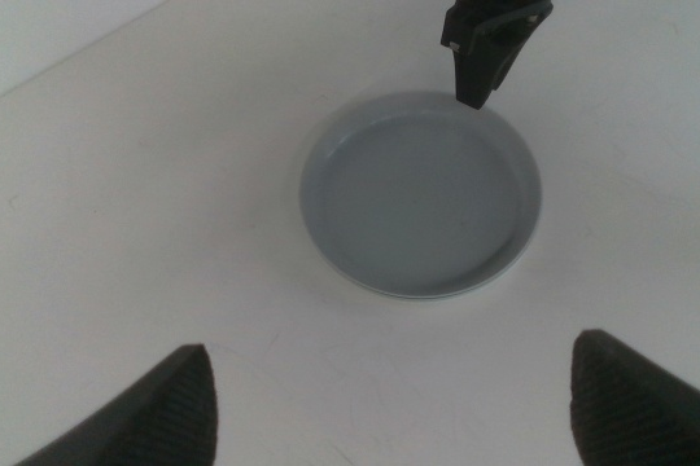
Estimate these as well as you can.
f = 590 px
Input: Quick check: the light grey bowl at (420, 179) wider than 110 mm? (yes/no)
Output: Yes
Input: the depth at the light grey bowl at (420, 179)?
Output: 49.1 cm
